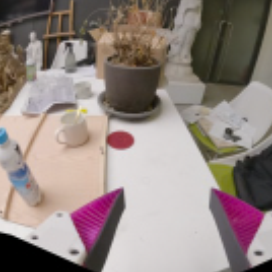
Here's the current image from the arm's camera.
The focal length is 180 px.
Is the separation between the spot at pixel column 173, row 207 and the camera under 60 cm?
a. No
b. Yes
b
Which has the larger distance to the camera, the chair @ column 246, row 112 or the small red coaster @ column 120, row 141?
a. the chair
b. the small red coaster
a
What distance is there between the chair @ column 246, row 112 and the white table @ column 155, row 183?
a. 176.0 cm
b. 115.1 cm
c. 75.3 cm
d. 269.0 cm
b
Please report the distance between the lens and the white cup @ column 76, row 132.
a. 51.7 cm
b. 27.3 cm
a
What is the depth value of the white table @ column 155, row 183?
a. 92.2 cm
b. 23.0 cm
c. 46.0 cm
c
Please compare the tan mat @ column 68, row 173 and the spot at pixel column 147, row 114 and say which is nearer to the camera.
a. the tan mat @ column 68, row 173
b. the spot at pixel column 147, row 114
a
